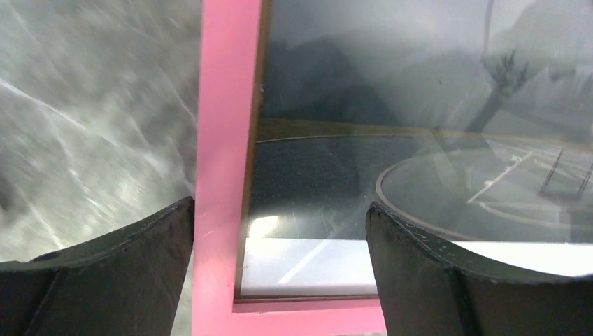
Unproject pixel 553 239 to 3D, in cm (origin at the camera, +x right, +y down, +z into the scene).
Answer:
(17.6, 4.7, 20.3)

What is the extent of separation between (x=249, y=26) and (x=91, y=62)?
0.066m

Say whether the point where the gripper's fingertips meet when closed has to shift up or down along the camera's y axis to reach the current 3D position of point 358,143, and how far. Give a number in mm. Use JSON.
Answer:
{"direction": "up", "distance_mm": 31}

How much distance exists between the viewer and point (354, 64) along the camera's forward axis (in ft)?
0.462

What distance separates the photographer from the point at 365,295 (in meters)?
0.184

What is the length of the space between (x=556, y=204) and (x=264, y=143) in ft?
0.635

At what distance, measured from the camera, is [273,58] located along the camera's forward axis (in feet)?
0.439

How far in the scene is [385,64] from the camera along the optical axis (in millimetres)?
144

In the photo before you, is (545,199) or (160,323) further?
(545,199)

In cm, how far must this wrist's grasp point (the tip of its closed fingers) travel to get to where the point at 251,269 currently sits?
4.2

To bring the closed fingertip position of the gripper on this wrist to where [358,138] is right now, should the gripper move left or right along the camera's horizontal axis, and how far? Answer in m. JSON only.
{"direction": "right", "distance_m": 0.038}

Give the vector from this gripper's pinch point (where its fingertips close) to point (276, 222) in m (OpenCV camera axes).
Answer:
(-0.004, 0.010, 0.008)

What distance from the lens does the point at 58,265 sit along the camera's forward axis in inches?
2.58

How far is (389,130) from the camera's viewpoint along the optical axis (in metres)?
0.155

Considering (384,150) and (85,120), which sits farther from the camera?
(384,150)

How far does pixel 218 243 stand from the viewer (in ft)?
0.456

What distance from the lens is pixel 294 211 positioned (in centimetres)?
15.8

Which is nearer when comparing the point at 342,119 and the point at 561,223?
the point at 342,119

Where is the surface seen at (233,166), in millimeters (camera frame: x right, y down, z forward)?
(-26, -2, 128)

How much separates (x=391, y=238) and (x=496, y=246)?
0.418 feet

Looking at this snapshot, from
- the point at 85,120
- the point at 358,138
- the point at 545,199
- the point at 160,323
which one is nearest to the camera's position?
the point at 160,323

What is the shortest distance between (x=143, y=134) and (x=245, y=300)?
0.101 meters

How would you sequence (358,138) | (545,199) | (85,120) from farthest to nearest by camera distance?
1. (545,199)
2. (358,138)
3. (85,120)

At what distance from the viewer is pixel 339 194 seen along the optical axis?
16.1 cm

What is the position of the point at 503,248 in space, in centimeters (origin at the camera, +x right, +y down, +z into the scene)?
(13.7, 5.1, 19.7)

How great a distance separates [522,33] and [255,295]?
7.67 inches

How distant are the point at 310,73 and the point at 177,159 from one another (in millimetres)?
73
